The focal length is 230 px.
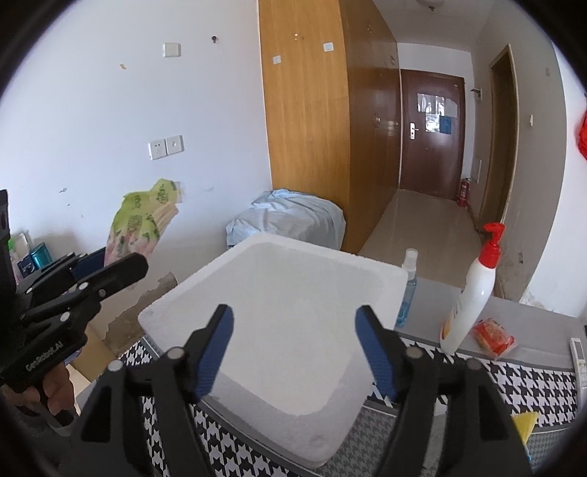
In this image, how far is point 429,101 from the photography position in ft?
7.84

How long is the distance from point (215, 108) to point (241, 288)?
3.879 feet

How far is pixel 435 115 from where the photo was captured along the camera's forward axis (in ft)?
8.07

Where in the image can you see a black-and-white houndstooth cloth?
[514,382]

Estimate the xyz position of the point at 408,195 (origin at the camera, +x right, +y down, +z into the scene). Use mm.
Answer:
(1780, -845, 3113)

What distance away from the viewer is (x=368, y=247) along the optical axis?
6.370 ft

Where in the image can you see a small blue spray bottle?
[409,291]

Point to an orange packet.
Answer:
(493, 338)

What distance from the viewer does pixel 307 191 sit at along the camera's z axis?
1.49 metres

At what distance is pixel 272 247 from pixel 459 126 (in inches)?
147.86

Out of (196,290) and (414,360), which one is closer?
(414,360)

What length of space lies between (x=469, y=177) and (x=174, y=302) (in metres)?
3.92

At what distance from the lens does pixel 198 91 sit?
2.876 feet

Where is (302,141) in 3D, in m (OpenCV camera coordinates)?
(0.052, -0.688, 1.316)

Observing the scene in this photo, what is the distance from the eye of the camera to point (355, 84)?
106.1cm

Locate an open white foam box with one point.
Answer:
[279,319]

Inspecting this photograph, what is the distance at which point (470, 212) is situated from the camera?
2436mm

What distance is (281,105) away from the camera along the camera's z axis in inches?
48.83

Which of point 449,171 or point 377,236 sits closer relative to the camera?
point 377,236

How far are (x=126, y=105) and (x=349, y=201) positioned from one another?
135.5cm

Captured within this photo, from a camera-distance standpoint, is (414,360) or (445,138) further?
(445,138)
